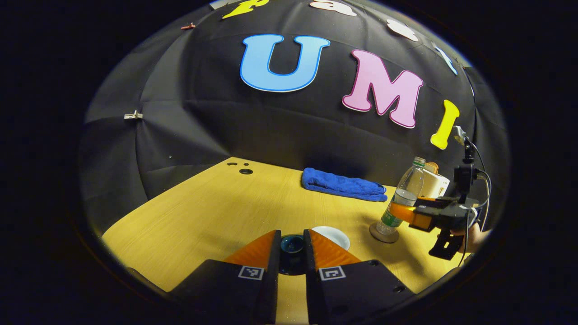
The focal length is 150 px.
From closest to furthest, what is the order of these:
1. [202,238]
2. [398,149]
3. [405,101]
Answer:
[202,238], [405,101], [398,149]

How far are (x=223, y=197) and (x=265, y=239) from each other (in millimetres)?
304

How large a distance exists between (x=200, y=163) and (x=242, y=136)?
0.915 ft

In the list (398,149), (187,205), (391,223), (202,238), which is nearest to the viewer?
(202,238)

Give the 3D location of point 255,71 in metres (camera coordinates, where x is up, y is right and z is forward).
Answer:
(0.394, -0.136, 0.419)

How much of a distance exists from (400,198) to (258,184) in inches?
16.94

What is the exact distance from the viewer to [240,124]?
0.569 metres

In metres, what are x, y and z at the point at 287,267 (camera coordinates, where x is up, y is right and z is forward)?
(-0.099, -0.004, 0.096)

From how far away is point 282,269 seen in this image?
95 millimetres

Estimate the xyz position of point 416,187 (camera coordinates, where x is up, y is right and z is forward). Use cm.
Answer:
(-5.3, 26.7, 22.5)

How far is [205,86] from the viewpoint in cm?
45.7

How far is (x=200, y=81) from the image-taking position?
0.443 metres

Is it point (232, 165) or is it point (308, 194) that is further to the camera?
point (232, 165)

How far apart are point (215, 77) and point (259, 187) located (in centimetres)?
54.5

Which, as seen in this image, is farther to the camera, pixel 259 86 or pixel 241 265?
pixel 259 86

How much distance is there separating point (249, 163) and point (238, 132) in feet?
0.582

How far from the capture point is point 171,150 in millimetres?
527

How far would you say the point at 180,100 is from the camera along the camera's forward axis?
468 mm

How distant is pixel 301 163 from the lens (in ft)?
2.133

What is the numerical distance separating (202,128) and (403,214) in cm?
80.0

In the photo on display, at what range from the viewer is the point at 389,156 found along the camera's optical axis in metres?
0.550

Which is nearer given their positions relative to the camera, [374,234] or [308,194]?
[374,234]

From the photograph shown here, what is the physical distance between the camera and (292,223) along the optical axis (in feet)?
1.045
